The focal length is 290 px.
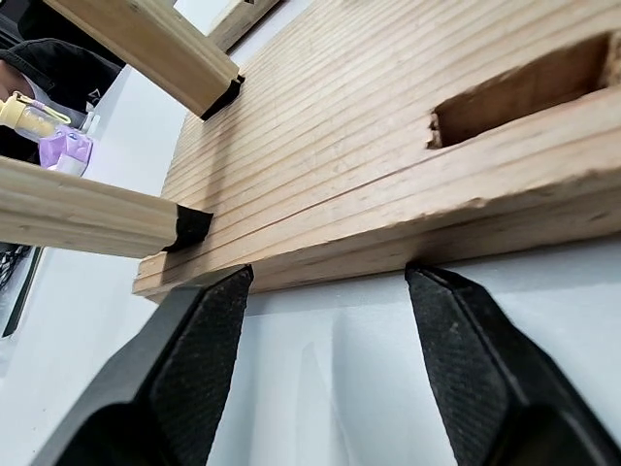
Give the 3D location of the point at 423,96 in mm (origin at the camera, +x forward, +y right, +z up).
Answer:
(85, 30, 45)

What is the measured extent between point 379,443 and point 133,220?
0.112 meters

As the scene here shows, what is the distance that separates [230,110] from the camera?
6.65 inches

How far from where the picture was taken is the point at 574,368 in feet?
0.215

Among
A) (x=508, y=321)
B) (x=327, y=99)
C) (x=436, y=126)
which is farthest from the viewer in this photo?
(x=327, y=99)

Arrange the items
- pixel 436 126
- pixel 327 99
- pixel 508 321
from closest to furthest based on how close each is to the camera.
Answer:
1. pixel 508 321
2. pixel 436 126
3. pixel 327 99

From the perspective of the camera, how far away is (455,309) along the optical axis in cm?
6.5

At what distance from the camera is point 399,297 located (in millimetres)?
97

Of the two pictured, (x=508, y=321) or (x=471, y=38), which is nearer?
(x=508, y=321)

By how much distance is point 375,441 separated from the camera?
0.085 meters

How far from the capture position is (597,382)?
0.061 meters

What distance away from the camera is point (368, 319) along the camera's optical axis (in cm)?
10.1

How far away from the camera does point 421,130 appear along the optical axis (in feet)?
0.266

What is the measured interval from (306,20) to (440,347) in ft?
0.556

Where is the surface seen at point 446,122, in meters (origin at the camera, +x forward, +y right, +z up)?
(0.084, 0.036, 0.037)

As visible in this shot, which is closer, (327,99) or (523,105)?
(523,105)

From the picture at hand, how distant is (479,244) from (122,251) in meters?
0.131

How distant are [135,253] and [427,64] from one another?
0.131 metres

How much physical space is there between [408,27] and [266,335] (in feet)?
0.418

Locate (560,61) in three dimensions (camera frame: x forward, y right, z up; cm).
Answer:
(6.7, 5.5, 4.4)

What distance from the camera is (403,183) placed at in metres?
0.077

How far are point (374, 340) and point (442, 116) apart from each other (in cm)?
7.0

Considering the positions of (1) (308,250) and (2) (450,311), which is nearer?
(2) (450,311)
